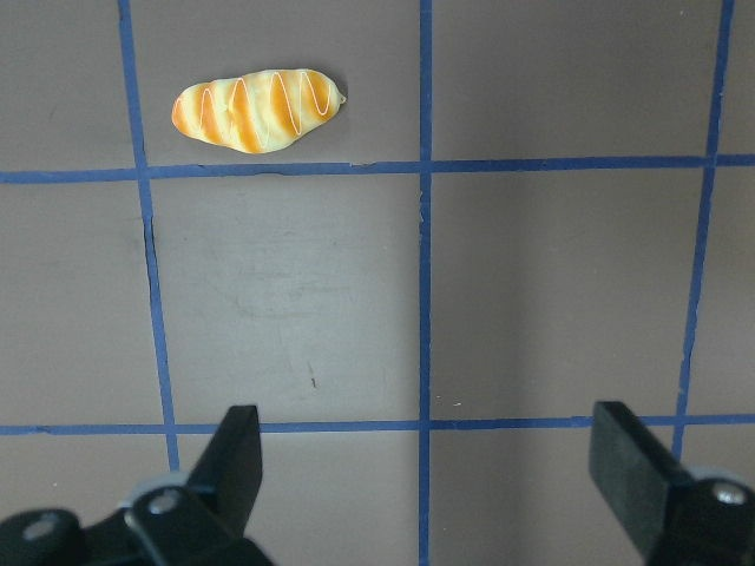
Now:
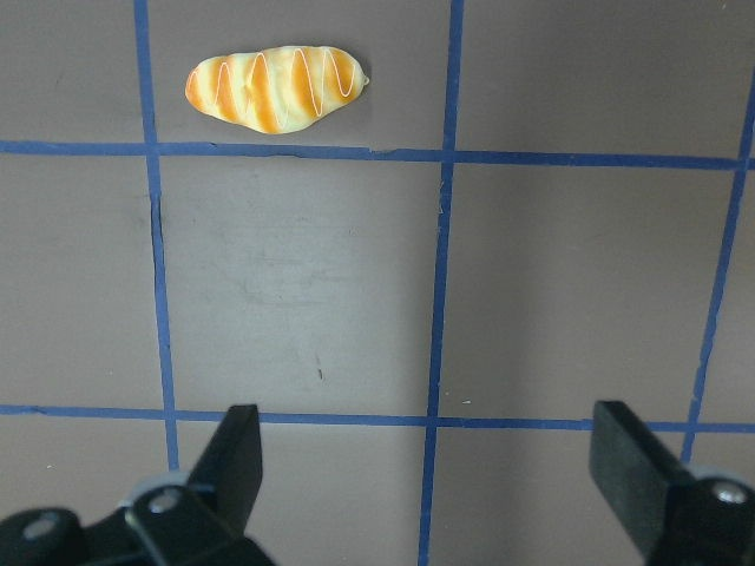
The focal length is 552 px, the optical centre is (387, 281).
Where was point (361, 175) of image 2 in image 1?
[343, 188]
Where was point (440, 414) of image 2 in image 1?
[432, 417]
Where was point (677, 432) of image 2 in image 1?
[667, 425]
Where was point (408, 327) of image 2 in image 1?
[396, 333]
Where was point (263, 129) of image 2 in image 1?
[247, 149]
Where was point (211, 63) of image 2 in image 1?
[195, 89]
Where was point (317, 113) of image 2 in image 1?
[297, 132]
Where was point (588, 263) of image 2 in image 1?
[567, 264]
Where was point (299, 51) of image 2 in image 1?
[276, 74]
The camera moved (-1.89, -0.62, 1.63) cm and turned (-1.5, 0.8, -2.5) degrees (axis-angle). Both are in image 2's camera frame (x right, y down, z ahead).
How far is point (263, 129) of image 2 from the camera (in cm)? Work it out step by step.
Same point in image 1: (247, 149)
Lens distortion: small
Without the rotation = (247, 149) rotated by (1.5, -0.8, 2.5) degrees = (244, 127)
Parallax in x = 244 - 263 = -19 px
Pixels from centre = 244 - 387 = -143 px
Depth = (focal length · move right - pixels from centre · move ahead) / parallax = (552 · (-1.89) - (-143) · 1.63) / (-19) = (-1043.28 - (-233.09)) / (-19) = -810.19 / (-19) = 42.6 cm
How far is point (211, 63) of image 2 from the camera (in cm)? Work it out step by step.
Same point in image 1: (195, 89)
Lens distortion: small
Without the rotation = (195, 89) rotated by (1.5, -0.8, 2.5) degrees = (193, 63)
Parallax in x = 193 - 211 = -18 px
Pixels from centre = 193 - 387 = -194 px
Depth = (focal length · move right - pixels from centre · move ahead) / parallax = (552 · (-1.89) - (-194) · 1.63) / (-18) = (-1043.28 - (-316.22)) / (-18) = -727.06 / (-18) = 40.4 cm
